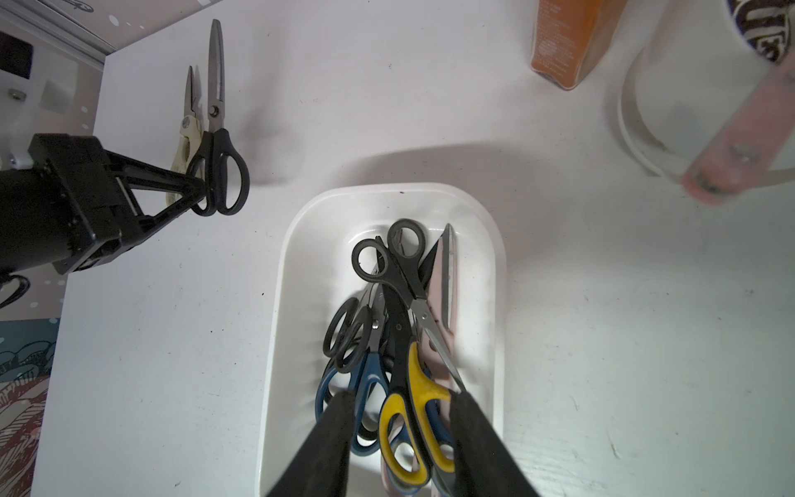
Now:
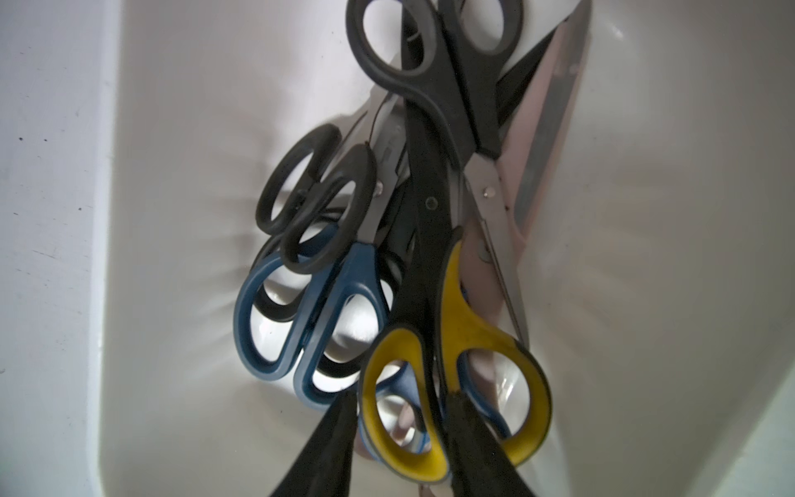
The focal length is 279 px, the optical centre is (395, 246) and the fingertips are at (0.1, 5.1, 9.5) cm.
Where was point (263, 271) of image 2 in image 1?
[327, 378]
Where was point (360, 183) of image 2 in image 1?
[367, 323]
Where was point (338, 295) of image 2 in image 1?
[364, 384]
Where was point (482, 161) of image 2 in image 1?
[418, 302]
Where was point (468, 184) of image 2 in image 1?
[414, 314]
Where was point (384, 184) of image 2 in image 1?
[379, 321]
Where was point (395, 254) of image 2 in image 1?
[389, 356]
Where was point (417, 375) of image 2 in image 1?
[401, 418]
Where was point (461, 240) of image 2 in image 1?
[417, 341]
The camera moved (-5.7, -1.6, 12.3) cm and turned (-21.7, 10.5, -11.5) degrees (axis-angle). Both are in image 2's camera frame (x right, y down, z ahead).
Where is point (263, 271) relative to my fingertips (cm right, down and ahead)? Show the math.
In image 1: (327, 378)
Lens distortion: small, but non-square pixels can throw off triangulation
Depth ~ 12.2 cm
Right of the camera = (x - centre x) * depth / focal length = (263 - 395) * 12.2 / 279 = -5.8 cm
Down from the camera = (y - centre y) * depth / focal length = (271 - 246) * 12.2 / 279 = 1.1 cm
Offset = (right, down, depth) - fingertips = (-5.8, 1.1, 12.2) - (0.1, 5.1, 9.5) = (-5.9, -4.0, 2.7) cm
Between the fingers? no
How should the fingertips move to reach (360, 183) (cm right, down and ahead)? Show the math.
In image 1: (367, 323)
Lens distortion: small
Without the rotation = (367, 323) rotated by (21.7, -10.5, 11.5) degrees = (311, 204)
Shift in x = 311 - 360 = -49 px
Pixels from centre = 311 - 395 = -84 px
Depth = (focal length * move right - pixels from centre * move ahead) / shift = (279 * (-5.7) - (-84) * 12.3) / (-49) = (-1590.3 - (-1033.2)) / (-49) = -557.1 / (-49) = 11.4 cm
Right of the camera ~ -1.4 cm
Down from the camera ~ -2.4 cm
Offset = (right, down, depth) - fingertips = (-1.4, -2.4, 11.4) - (0.1, 5.1, 9.5) = (-1.5, -7.5, 1.9) cm
Between the fingers? no
